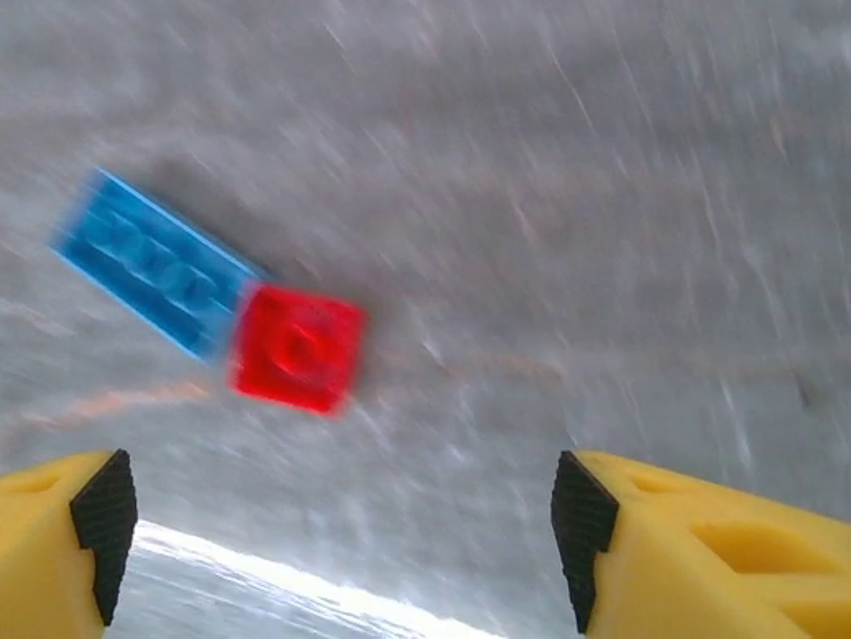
Filling the blank in 'the blue brick at (156, 262) is to the ___ of the small red brick at (298, 345)', which word makes it false, right or left?
Answer: Right.
Suppose the blue brick at (156, 262) stays put and the small red brick at (298, 345) is blown away from it. Would the small red brick at (298, 345) drift to the right in the photo?
Answer: Yes.
